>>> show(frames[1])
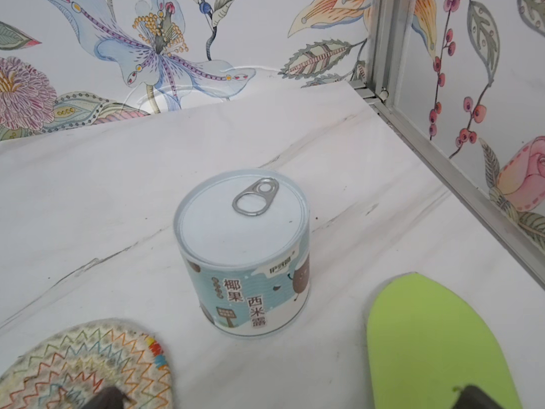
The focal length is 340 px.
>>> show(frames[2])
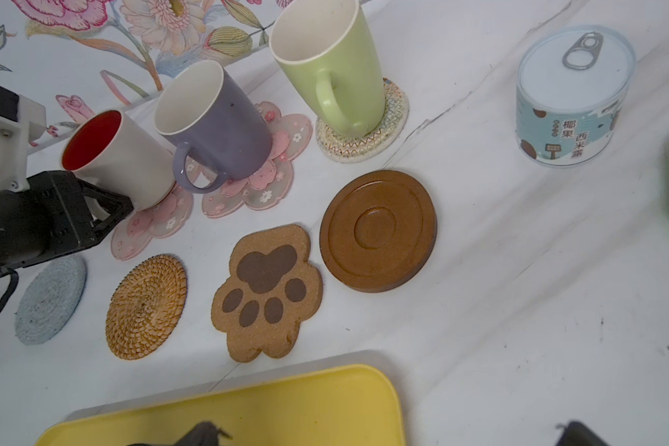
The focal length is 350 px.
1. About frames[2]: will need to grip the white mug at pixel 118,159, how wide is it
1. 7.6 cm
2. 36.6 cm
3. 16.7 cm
1
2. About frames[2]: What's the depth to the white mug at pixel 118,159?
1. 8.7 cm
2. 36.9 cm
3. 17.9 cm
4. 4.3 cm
2
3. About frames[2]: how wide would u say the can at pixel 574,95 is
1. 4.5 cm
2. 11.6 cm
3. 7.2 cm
3
